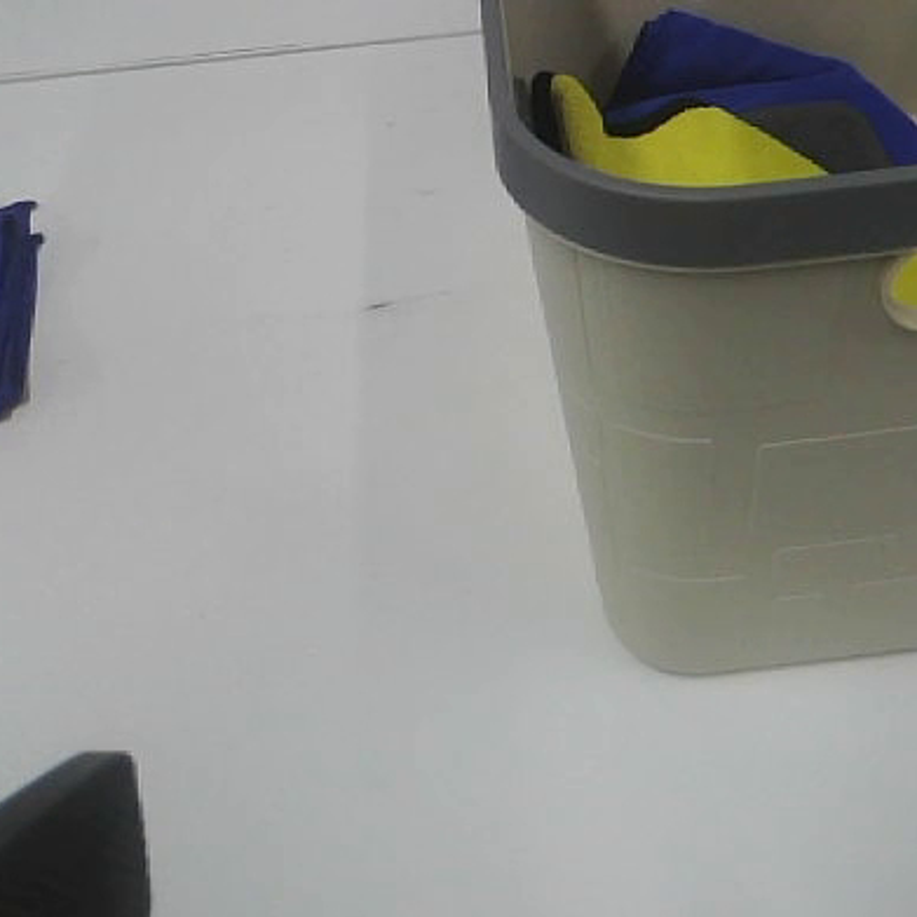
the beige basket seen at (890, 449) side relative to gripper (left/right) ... right
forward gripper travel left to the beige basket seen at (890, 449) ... 20 cm
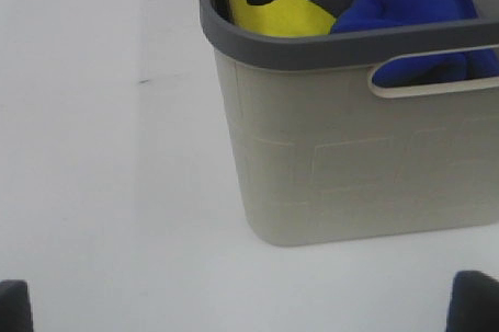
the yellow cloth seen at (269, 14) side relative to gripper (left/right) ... right
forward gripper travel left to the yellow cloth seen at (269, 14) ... 43 cm
